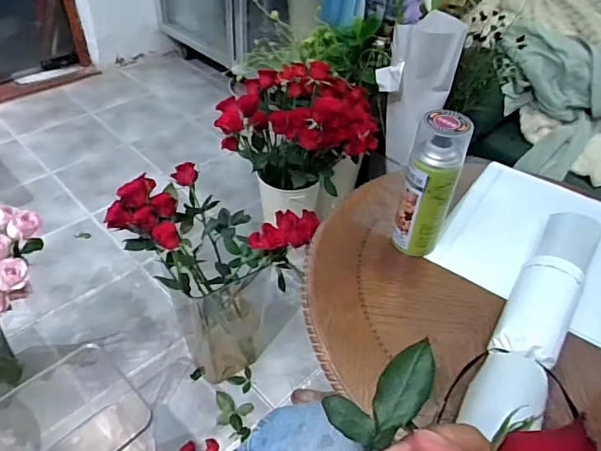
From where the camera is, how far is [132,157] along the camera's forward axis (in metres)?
1.80

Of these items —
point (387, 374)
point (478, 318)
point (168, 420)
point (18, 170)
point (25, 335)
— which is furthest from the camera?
point (18, 170)

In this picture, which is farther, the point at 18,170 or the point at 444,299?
the point at 18,170

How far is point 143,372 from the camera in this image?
1.16m

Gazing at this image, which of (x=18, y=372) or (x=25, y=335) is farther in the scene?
(x=25, y=335)

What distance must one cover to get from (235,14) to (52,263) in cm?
123.3

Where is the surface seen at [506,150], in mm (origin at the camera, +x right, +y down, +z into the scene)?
(609, -222, 1385)

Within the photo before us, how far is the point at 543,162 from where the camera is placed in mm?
1298

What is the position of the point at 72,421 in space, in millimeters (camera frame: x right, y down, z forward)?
(-529, 454, 1086)

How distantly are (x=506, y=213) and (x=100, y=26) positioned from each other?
2.16 meters

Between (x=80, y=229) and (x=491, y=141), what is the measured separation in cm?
131.6

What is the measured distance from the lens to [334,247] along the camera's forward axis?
26.67 inches

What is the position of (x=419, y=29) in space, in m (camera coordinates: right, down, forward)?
(0.273, -0.450, 1.075)

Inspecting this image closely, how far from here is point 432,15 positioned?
117.6 centimetres

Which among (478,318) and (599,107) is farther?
(599,107)

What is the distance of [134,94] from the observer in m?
2.18

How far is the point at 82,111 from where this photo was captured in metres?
2.08

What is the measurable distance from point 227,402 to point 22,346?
55.5cm

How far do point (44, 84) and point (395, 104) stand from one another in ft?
6.04

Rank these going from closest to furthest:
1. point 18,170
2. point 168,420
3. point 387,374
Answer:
point 387,374
point 168,420
point 18,170

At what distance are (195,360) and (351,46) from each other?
93.7cm

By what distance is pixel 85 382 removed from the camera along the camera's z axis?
1.10 m

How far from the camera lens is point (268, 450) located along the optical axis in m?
0.50
